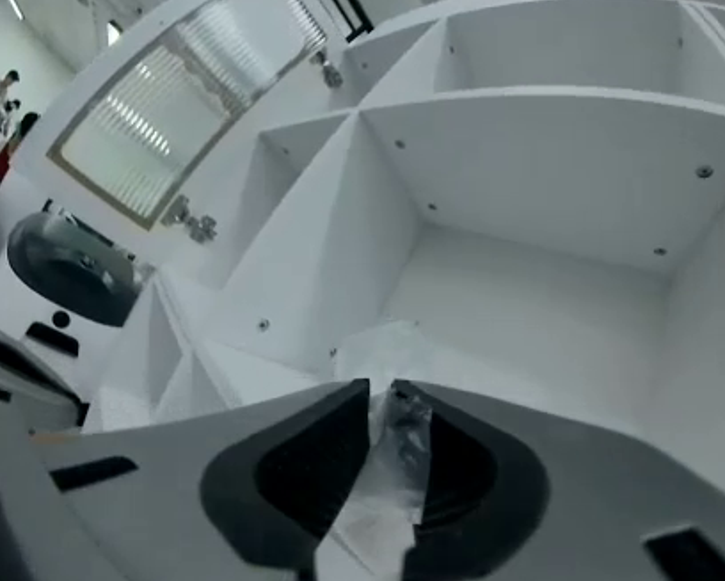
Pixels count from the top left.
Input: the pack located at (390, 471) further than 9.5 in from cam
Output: Nope
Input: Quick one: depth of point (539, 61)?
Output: Roughly 0.317 m
